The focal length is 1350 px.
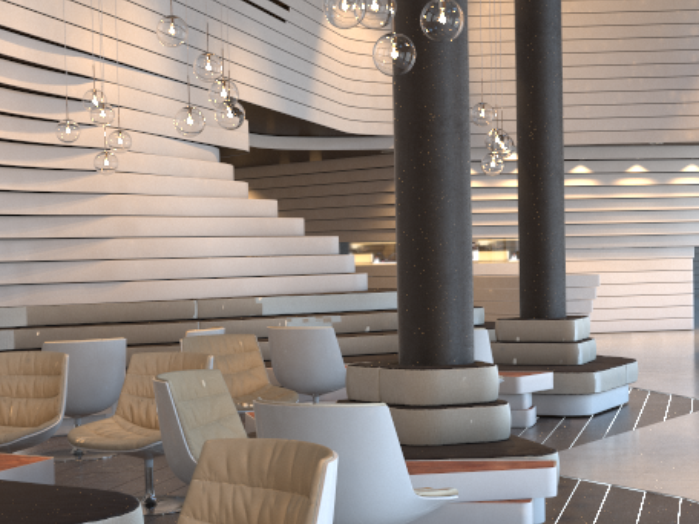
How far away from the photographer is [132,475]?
786 cm

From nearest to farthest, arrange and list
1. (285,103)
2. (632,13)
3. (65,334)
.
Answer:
(65,334), (285,103), (632,13)

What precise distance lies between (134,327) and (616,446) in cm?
438

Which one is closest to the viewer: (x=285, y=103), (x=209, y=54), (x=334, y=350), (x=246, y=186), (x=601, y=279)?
(x=209, y=54)

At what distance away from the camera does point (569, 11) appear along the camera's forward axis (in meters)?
18.7

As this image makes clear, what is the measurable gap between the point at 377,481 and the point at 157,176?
24.6 feet

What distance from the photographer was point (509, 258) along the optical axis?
65.7ft

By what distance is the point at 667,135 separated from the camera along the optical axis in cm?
1862

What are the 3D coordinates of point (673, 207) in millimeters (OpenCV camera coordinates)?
(4773, -796, 19857)

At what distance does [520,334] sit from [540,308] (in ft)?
0.90

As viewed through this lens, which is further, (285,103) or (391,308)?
(285,103)

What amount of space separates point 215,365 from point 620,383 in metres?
3.47

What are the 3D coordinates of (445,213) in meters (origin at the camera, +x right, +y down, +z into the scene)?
(0.46, -0.23, 6.50)

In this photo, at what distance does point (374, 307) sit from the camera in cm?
1237

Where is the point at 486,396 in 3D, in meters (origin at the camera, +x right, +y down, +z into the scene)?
(0.65, 0.64, 6.38)

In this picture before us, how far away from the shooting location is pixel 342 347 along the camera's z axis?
38.2 feet

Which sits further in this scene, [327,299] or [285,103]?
[285,103]

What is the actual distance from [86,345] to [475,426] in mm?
3107

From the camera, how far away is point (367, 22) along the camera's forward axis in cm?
524

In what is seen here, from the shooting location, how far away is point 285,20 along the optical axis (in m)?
15.6

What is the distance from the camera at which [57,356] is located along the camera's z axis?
736 centimetres

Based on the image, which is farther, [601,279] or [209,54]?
[601,279]

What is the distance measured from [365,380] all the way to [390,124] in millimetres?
12379
